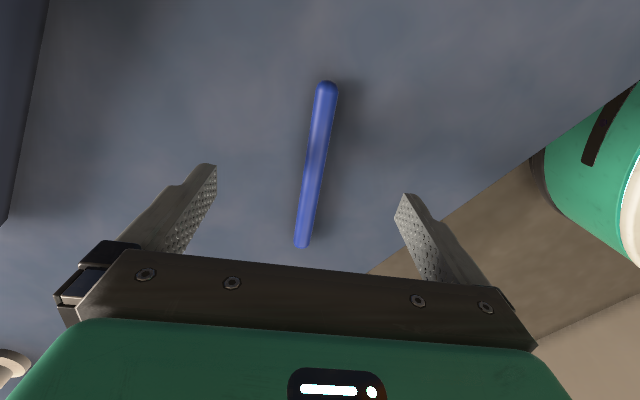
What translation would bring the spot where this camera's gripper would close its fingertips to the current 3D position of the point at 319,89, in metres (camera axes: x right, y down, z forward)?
(0.005, -0.061, -0.005)

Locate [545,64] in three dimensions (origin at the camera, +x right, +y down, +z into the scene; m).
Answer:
(0.140, -0.084, 0.168)

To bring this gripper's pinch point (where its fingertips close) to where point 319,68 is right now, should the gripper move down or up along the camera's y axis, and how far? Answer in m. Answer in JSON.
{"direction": "up", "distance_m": 0.076}

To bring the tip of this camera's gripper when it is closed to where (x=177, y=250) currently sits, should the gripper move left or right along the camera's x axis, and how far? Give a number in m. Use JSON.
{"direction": "left", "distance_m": 0.053}

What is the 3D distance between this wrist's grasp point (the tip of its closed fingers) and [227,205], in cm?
8.3

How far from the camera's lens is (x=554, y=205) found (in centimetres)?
60.2

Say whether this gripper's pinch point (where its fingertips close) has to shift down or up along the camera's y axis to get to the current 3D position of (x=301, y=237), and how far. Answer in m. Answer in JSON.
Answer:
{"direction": "down", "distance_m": 0.034}

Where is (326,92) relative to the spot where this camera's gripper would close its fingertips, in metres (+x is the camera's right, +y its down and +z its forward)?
(0.009, -0.059, -0.006)

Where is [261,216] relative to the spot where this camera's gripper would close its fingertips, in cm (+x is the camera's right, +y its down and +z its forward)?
(-4.2, 1.7, 5.4)

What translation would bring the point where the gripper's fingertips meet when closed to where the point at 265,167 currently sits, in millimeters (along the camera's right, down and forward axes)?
(-35, -20, 32)

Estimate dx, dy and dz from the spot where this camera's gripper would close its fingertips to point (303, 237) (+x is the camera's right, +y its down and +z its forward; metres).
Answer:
(-0.008, 0.034, 0.049)

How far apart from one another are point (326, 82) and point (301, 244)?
0.121 meters

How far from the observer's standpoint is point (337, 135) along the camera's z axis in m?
0.187

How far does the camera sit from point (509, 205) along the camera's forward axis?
27.92 inches

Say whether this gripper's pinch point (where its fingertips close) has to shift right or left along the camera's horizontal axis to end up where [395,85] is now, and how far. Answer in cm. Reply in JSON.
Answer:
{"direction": "right", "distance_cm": 5.3}

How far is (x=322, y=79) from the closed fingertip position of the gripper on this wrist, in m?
0.071

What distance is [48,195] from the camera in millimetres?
202

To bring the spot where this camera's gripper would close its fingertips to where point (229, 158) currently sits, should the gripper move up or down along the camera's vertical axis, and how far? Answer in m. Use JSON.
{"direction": "up", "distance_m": 0.025}

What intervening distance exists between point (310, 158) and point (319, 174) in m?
0.013
